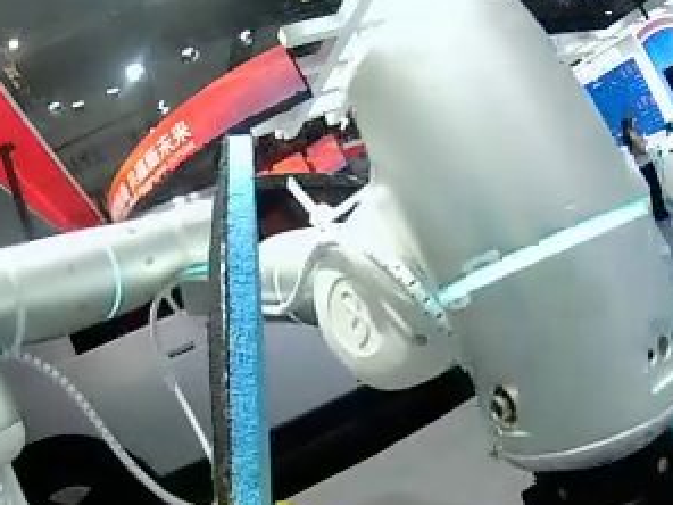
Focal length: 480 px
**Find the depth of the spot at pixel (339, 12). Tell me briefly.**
Relative to the camera, the spot at pixel (339, 12) sits at a depth of 652 centimetres.

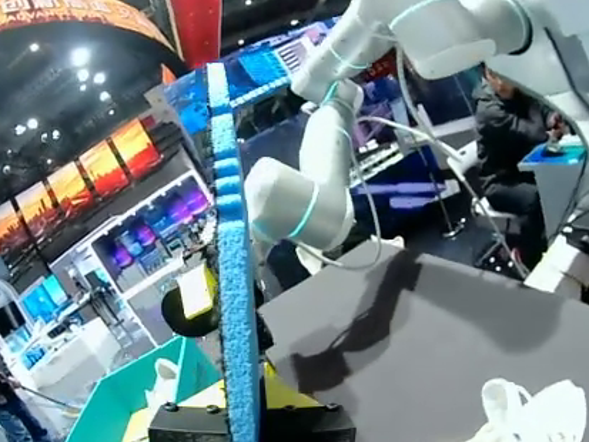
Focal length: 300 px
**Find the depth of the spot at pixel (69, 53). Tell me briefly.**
Relative to the camera, the spot at pixel (69, 53) sits at a depth of 328 centimetres.

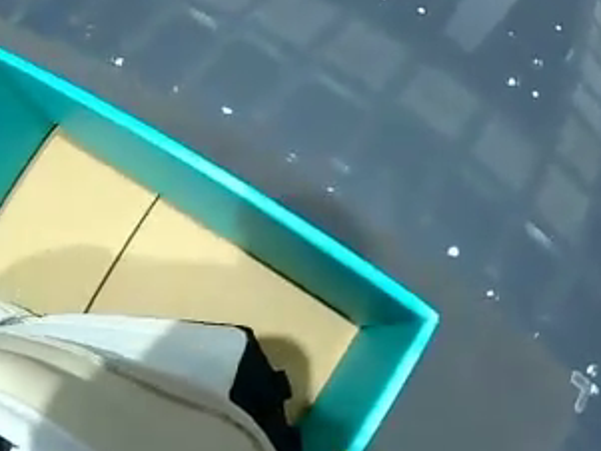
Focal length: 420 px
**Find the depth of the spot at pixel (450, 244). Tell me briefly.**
Relative to the camera, the spot at pixel (450, 244) sits at a depth of 40 centimetres.

